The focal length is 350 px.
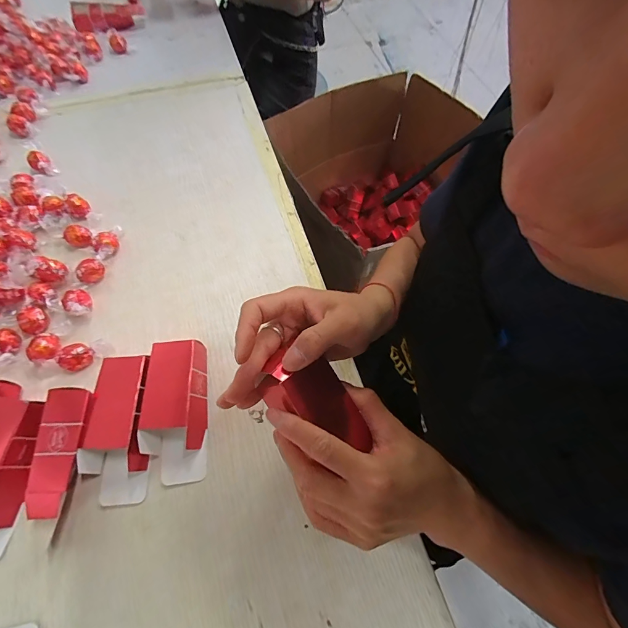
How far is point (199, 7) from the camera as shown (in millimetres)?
779

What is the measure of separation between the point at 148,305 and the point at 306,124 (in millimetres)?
742

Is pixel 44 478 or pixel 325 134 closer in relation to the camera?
pixel 44 478

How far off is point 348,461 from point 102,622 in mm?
269

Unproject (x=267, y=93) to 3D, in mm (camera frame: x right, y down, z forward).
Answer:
(-128, -605, 955)

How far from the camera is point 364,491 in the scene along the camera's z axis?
221 millimetres

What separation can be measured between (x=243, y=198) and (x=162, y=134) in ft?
0.655

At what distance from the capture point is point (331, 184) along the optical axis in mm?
1190

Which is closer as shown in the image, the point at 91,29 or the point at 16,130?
the point at 16,130

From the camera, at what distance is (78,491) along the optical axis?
33.8cm

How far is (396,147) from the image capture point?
46.35 inches

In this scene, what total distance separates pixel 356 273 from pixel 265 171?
414 millimetres

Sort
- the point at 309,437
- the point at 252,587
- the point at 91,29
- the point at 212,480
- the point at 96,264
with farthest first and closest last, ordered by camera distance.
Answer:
the point at 91,29
the point at 96,264
the point at 212,480
the point at 252,587
the point at 309,437

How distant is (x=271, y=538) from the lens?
0.326 m

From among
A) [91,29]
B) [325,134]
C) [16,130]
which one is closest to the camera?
[16,130]

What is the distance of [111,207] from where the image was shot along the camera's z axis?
49.6 cm

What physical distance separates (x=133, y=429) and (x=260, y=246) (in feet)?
0.885

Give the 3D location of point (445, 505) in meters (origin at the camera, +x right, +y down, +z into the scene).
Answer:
(0.091, 0.132, 0.241)

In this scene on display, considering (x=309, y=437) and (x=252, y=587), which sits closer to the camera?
(x=309, y=437)

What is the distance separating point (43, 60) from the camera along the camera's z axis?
61.4 centimetres

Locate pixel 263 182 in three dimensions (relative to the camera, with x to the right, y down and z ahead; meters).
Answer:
(-0.078, -0.203, 0.537)

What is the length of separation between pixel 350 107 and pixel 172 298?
0.827 m

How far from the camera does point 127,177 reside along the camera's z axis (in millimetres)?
528
